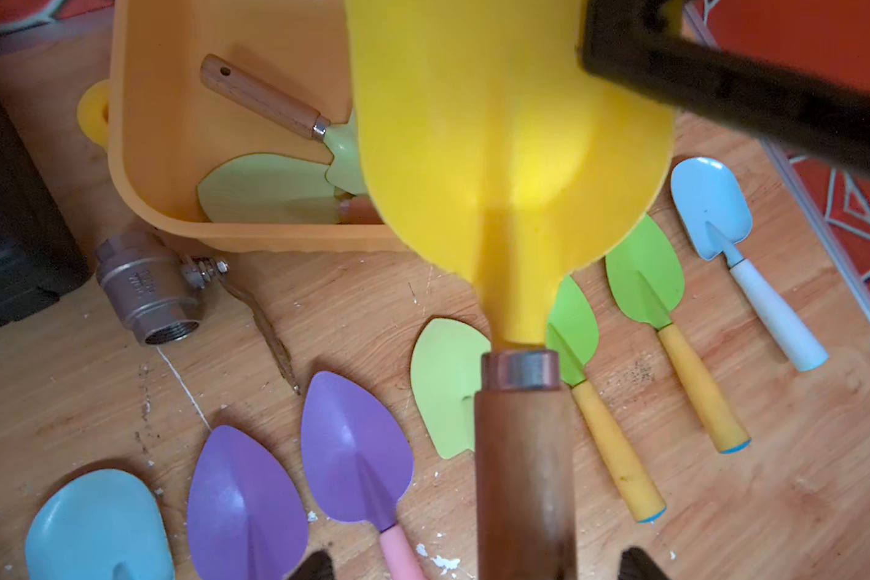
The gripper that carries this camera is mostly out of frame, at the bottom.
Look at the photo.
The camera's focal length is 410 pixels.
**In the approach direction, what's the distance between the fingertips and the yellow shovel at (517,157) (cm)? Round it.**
5 cm.

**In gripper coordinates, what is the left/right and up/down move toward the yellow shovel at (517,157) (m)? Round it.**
Right by 0.01 m; up by 0.08 m.

